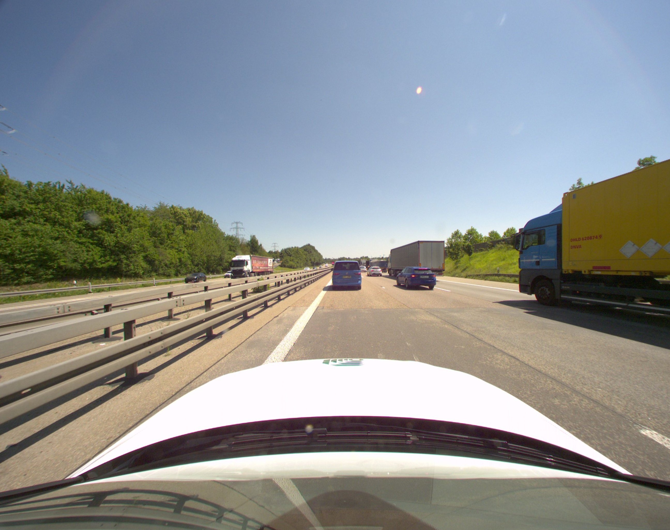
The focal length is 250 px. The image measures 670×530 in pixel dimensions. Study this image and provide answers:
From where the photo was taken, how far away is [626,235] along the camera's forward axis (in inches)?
266

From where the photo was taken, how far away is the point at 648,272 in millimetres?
6337

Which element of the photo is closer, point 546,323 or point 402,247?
point 546,323

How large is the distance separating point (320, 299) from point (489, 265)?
30458 mm

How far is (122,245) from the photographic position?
3532cm

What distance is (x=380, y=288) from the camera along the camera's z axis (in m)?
17.1

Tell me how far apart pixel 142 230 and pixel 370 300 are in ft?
153

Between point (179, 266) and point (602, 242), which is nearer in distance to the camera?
point (602, 242)

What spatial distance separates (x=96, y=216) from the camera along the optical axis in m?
31.7

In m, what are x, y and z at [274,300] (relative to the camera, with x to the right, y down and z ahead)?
(-2.89, 1.64, 11.18)

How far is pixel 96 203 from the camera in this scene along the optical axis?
3228 centimetres

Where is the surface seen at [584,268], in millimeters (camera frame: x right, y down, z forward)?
(7724, 145, 7899)

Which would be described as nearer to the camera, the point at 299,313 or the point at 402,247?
the point at 299,313

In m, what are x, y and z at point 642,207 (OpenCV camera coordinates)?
(7.71, -1.39, 6.38)

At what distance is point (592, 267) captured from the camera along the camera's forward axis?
7680 mm

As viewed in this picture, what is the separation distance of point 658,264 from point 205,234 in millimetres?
70534

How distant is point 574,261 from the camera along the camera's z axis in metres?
8.25

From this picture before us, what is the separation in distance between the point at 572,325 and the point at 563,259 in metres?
3.63

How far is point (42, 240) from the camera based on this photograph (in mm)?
23734

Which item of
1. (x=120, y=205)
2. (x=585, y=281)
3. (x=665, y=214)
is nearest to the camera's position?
(x=665, y=214)

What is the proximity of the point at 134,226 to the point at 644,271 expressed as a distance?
1943 inches

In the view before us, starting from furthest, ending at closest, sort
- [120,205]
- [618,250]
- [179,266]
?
[179,266]
[120,205]
[618,250]

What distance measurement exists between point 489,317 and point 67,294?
31435mm
